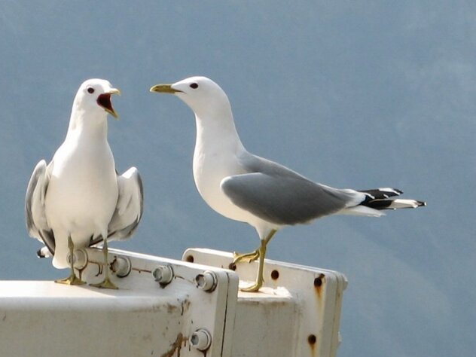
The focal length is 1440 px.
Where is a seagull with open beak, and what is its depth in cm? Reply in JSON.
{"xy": [83, 187], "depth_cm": 172.4}
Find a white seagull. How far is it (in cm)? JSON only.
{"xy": [260, 176], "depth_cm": 199.7}
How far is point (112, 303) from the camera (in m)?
1.338
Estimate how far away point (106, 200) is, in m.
1.743
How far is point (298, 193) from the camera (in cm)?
205.4
